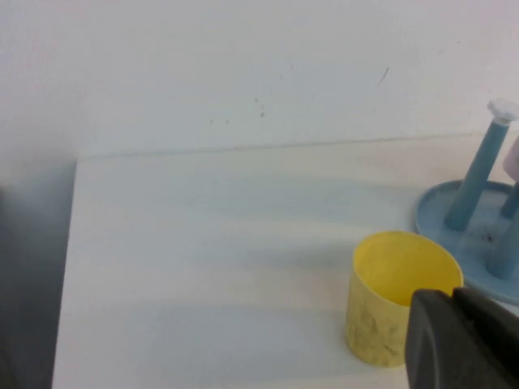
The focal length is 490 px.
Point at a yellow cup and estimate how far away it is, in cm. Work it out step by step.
Location: (395, 262)
Edge pixels: (349, 345), (429, 240)
Span in the image = sqrt((429 - 349)^2 + (345 - 240)^2) = 132 px
Real span: about 10.7 cm
Distance = focal length * real span / span in the image = 490 * 10.7 / 132 = 39.7 cm
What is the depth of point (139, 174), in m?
0.595
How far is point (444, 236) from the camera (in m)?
0.533
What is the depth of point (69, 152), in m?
0.608
